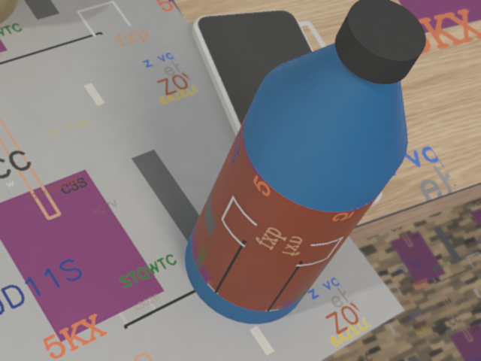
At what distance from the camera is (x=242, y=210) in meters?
0.384

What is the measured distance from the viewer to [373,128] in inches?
13.36

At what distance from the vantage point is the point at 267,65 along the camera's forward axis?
1.758ft

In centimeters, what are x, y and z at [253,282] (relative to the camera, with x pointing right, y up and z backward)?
(0.6, -4.6, -41.4)

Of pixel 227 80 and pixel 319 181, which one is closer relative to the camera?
pixel 319 181

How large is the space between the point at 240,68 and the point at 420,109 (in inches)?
4.69

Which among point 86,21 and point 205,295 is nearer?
point 205,295

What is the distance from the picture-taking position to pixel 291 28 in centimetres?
55.8

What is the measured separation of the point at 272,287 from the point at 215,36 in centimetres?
18.3

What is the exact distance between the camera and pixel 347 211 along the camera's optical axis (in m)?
0.366

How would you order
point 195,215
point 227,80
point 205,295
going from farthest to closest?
point 227,80, point 195,215, point 205,295

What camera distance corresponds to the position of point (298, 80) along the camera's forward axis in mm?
345

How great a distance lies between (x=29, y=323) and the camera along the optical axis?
41.6 centimetres

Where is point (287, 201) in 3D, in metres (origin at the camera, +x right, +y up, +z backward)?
(0.019, -0.008, -0.362)

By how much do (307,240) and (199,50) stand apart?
19.3 cm

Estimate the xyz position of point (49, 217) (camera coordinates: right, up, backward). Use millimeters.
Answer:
(-95, -18, -449)

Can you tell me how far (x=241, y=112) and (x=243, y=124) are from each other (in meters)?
0.134

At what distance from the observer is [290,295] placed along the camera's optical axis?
0.428m

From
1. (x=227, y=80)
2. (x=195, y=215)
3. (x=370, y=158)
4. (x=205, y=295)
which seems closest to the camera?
(x=370, y=158)

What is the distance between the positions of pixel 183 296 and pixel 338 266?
88 millimetres

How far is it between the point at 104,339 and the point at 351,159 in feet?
0.508

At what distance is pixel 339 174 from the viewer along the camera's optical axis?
34.6cm
